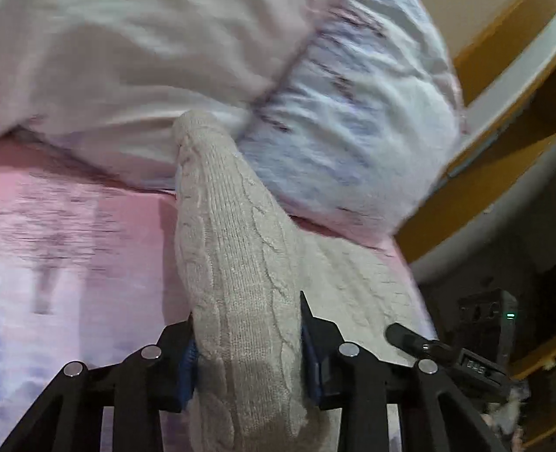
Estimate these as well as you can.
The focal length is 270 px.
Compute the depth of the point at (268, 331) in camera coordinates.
0.076 m from the camera.
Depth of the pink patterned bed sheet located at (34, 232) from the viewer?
About 0.117 m.
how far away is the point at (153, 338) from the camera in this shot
Estimated at 0.145 m.
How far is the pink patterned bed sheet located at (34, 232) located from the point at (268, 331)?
It comes to 0.159 m.
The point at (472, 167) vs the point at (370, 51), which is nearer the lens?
That's the point at (370, 51).
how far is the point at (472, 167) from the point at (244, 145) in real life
Around 1.669 m, point to point.
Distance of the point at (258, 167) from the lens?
Depth: 0.278 m.
